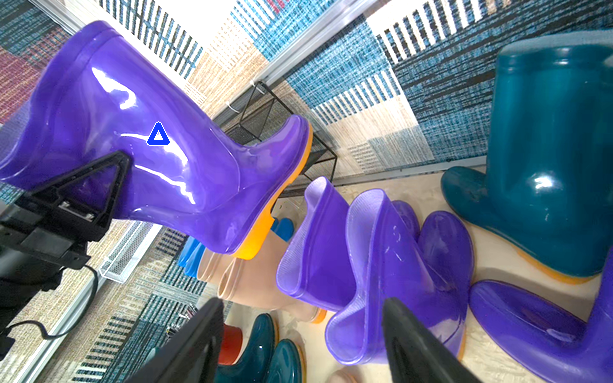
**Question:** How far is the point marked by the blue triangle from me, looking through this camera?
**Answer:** 9.6 inches

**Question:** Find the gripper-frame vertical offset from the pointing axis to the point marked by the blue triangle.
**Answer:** 1.3 inches up

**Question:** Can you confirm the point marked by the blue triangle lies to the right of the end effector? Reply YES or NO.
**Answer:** NO

